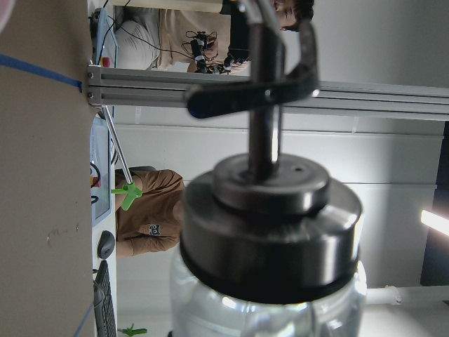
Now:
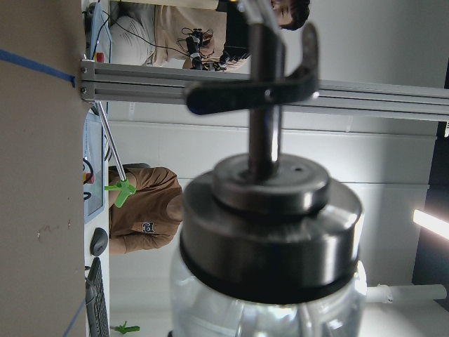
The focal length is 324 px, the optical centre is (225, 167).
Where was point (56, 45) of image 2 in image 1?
[63, 51]
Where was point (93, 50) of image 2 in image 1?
[99, 55]
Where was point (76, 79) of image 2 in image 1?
[83, 84]
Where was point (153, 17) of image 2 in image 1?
[158, 21]
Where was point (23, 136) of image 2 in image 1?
[32, 141]
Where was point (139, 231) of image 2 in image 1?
[145, 233]
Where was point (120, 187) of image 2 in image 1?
[126, 190]
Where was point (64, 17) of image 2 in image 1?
[71, 23]
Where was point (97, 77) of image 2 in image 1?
[103, 82]
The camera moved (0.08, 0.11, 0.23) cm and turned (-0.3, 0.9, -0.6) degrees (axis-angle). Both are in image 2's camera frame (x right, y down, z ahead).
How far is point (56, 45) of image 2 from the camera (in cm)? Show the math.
Same point in image 1: (63, 51)
Lens distortion: small
Corrected for the turn = (63, 51) rotated by (0.3, -0.9, 0.6) degrees = (58, 46)
Parallax in x = 58 − 56 = 2 px, too small to triangulate
Depth ≈ 44.1 cm
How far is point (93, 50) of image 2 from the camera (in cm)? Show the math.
Same point in image 1: (99, 55)
Lens distortion: small
Corrected for the turn = (99, 55) rotated by (0.3, -0.9, 0.6) degrees = (94, 51)
Parallax in x = 94 − 93 = 1 px, too small to triangulate
Depth ≈ 87.5 cm
